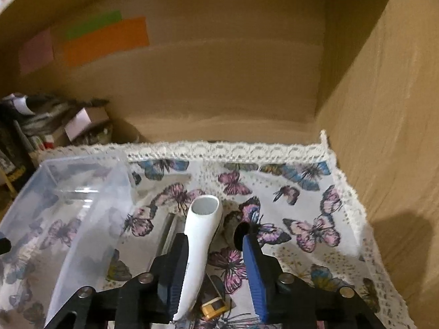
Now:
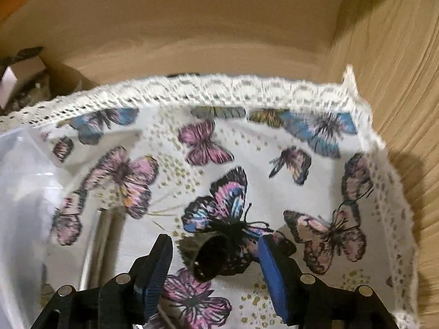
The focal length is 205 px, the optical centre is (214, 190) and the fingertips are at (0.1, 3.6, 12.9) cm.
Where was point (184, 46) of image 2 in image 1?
[217, 120]
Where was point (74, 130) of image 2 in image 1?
[142, 168]
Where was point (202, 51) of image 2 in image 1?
[229, 125]
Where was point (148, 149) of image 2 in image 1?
[198, 185]
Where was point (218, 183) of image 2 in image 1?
[243, 204]
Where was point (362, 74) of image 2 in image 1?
[332, 134]
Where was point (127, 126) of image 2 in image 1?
[181, 172]
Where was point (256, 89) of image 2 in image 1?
[265, 152]
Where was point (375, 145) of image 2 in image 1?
[339, 177]
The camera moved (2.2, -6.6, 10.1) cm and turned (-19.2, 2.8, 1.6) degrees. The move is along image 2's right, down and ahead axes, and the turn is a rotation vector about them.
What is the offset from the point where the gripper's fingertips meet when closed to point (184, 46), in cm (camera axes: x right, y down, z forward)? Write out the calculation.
Match in image 1: (217, 120)
Lens distortion: too large to triangulate
Depth ≈ 21.9 cm
Right of the camera ≈ -3.9 cm
Down from the camera ≈ -19.1 cm
From the fingertips = (right, down, depth) − fingertips = (-3.9, -19.1, 21.9) − (0.1, 3.6, 12.9) = (-4.0, -22.7, 9.0) cm
If I closed now, would that point be between the fingertips? no
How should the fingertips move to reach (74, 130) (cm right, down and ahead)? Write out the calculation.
Match in image 1: (142, 168)
Lens distortion: too large to triangulate
Depth ≈ 18.7 cm
Right of the camera ≈ -16.0 cm
Down from the camera ≈ -6.9 cm
From the fingertips = (right, down, depth) − fingertips = (-16.0, -6.9, 18.7) − (0.1, 3.6, 12.9) = (-16.1, -10.5, 5.8) cm
If I closed now, would that point be between the fingertips? no
